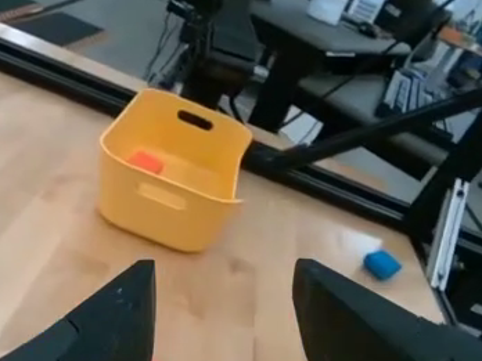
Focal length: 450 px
(1) Left or right: where is the yellow bin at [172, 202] relative to the jaws?
Solution: Left
(2) how far away is the yellow bin from the camera in this shot
No need to be exact.
Solution: 40 centimeters
